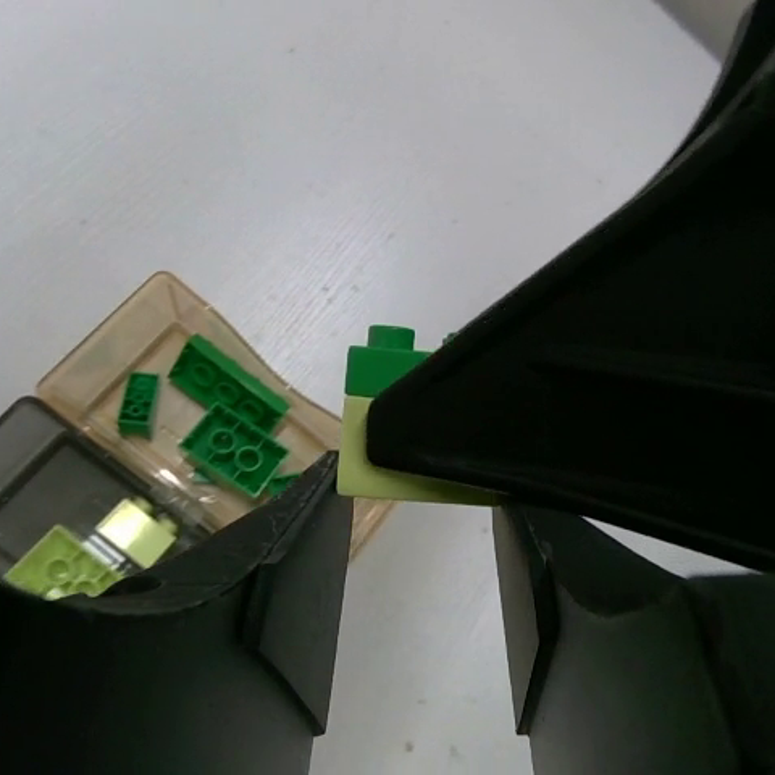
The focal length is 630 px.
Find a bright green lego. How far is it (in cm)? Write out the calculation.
Pixel: (138, 410)
Endpoints: (135, 433), (141, 374)
Apparent size = sqrt((141 - 135)^2 + (433 - 374)^2) = 59 px
Actual size: about 3.3 cm
Distance = focal length * actual size / apparent size = 630 * 3.3 / 59 = 35.2 cm
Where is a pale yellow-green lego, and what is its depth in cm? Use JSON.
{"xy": [360, 480], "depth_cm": 11.9}
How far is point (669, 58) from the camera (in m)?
0.513
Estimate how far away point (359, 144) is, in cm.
41.2
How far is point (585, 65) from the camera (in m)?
0.484
